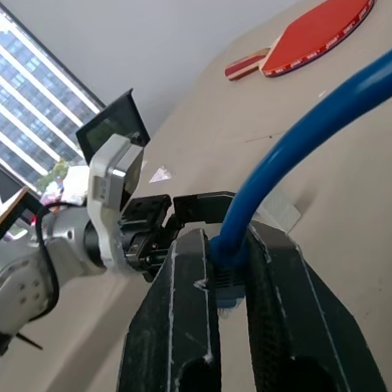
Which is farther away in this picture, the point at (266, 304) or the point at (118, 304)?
The point at (118, 304) is further.

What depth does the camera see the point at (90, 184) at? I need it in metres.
0.276m or so.

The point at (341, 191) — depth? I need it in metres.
0.277m.

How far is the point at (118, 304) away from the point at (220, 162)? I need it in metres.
Best guess: 0.193m.

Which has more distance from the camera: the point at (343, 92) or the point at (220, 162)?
The point at (220, 162), I'd say.

